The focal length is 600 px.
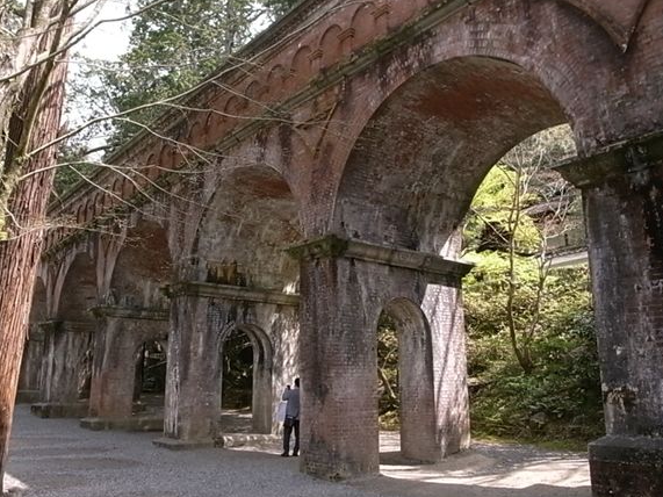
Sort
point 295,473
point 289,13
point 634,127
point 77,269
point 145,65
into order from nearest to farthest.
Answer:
point 634,127 → point 145,65 → point 295,473 → point 289,13 → point 77,269

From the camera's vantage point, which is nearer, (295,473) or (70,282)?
(295,473)

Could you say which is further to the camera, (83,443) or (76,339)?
(76,339)

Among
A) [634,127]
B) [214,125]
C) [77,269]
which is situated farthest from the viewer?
[77,269]

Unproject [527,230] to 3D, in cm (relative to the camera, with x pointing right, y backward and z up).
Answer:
(523, -1605, 48)

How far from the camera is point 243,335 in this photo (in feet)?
69.4

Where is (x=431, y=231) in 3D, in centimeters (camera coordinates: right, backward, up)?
(194, -1171, 33)

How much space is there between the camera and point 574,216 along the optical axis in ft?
65.2

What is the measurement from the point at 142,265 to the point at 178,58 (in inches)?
429

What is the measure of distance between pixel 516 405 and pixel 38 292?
22.5 m

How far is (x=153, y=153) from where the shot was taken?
16.8 m

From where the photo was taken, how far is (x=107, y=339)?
1756 cm

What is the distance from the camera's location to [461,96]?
963cm

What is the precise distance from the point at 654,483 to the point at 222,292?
1057 centimetres

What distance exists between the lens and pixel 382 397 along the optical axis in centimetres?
1754

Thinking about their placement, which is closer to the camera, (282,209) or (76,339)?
(282,209)

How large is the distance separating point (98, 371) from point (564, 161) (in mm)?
15416

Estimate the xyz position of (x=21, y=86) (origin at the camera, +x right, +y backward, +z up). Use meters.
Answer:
(-3.64, -7.03, 1.90)

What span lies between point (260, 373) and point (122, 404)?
5095 mm

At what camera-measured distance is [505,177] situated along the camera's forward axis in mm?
16157

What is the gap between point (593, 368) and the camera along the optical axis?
13791 mm

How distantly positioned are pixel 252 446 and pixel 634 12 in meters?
11.5

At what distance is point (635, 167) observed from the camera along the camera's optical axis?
20.2ft
